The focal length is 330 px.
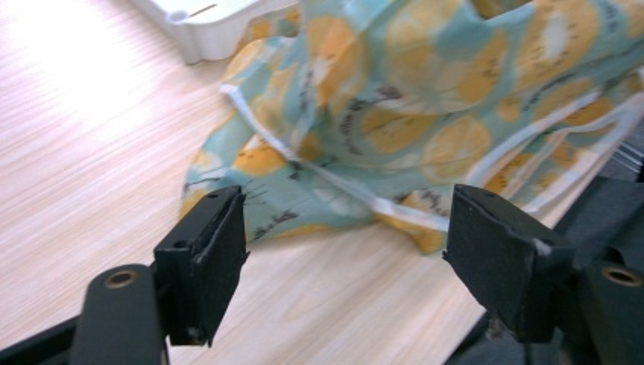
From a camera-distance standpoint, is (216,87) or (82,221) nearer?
(82,221)

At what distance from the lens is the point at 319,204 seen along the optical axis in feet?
0.59

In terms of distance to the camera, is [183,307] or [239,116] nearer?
[183,307]

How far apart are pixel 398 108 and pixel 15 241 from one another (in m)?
0.21

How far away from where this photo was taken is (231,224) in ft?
0.29

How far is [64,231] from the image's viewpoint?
184 millimetres

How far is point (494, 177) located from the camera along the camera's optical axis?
0.21 meters

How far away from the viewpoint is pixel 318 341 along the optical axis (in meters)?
0.16

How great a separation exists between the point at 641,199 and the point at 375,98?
0.32 meters

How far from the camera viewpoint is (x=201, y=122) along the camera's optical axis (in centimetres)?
23.0

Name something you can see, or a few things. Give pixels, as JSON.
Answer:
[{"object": "cloth bag", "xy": [426, 98]}]

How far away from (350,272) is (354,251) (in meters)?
0.01

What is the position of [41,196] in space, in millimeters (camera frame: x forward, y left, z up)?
(194, 167, -8)

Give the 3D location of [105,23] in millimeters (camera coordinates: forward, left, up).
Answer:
(286, 190, 139)

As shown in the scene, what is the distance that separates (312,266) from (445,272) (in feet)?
0.24

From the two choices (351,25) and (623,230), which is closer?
(351,25)

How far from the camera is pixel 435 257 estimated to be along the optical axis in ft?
0.60

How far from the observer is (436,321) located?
0.17m
